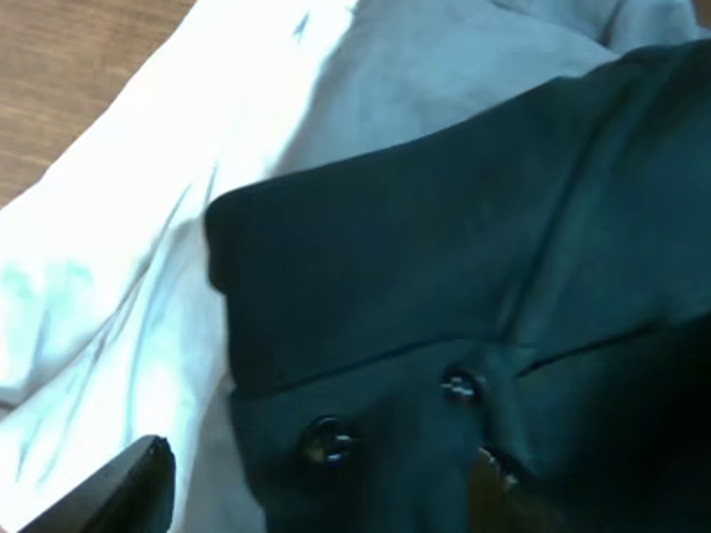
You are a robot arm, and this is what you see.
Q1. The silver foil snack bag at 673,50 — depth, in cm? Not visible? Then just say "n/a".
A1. n/a

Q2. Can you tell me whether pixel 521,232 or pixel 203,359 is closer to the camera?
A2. pixel 521,232

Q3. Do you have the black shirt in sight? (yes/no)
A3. yes

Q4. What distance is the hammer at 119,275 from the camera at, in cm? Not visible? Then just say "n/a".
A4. n/a

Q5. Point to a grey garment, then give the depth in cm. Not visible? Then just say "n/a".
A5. 447,61, 20cm

